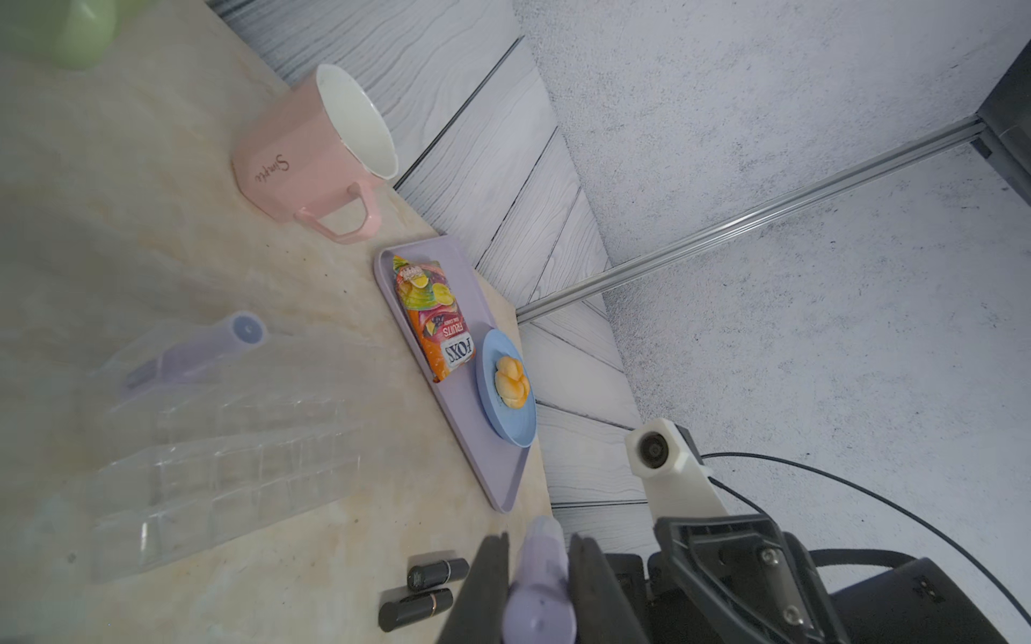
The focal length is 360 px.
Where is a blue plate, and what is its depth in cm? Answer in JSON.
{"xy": [499, 345], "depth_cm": 65.6}
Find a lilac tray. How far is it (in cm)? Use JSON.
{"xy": [495, 457], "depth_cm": 55.5}
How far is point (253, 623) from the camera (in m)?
0.214
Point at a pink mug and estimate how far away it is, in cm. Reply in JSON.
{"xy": [313, 157], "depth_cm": 25.8}
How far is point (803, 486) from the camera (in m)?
0.646
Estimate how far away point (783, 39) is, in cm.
51.7
